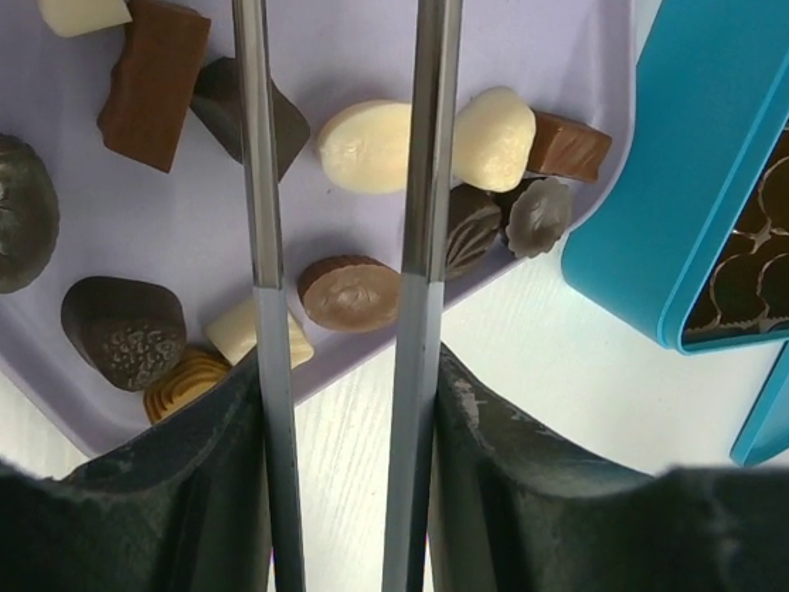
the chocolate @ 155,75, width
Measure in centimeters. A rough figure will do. 2 cm.
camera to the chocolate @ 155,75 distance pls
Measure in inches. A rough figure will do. 5 in.
